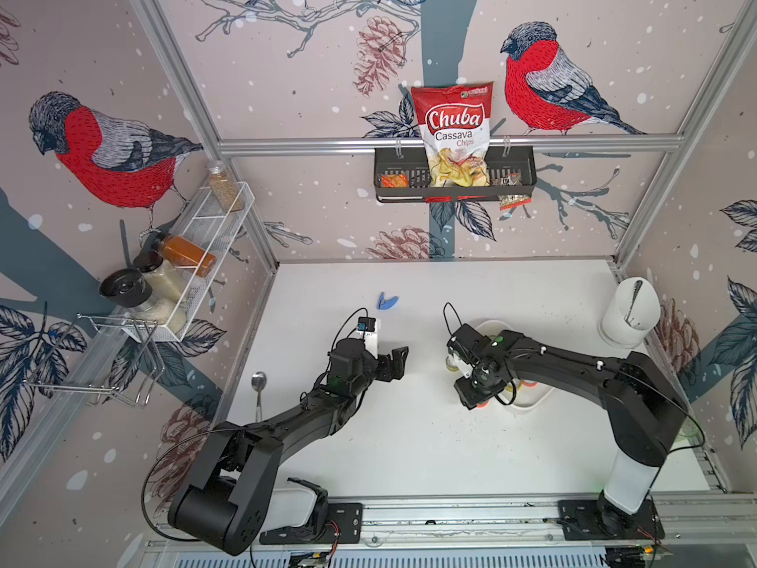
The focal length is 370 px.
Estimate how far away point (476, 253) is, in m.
1.253
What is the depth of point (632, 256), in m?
1.220
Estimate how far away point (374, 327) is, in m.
0.801
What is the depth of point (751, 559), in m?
0.712
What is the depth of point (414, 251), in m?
1.249
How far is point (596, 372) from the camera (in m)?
0.518
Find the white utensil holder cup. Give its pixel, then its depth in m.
(632, 314), 0.976 m
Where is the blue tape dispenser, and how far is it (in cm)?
(384, 303), 109.2 cm
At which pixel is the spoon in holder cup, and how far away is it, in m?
(637, 288), 0.964 m
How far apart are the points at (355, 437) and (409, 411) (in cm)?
14.0
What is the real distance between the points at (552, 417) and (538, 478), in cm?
14.4
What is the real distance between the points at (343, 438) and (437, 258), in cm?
65.8
